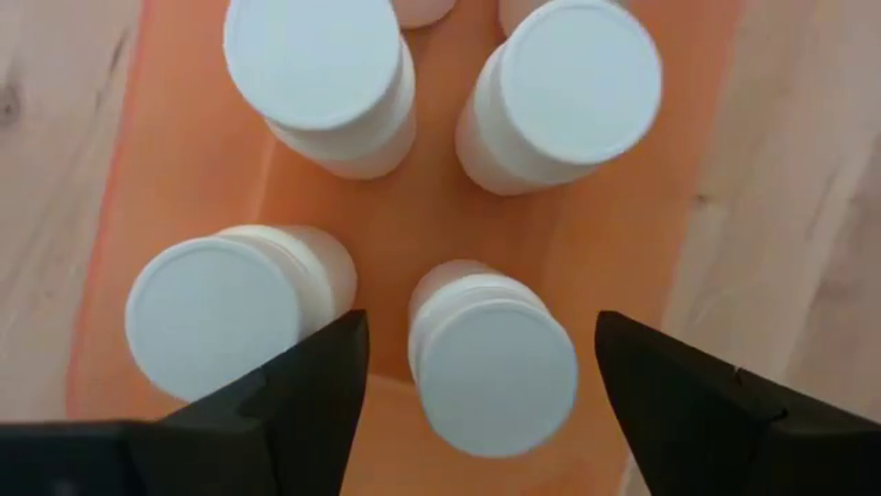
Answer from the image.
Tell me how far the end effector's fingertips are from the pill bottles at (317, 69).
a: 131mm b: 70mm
b
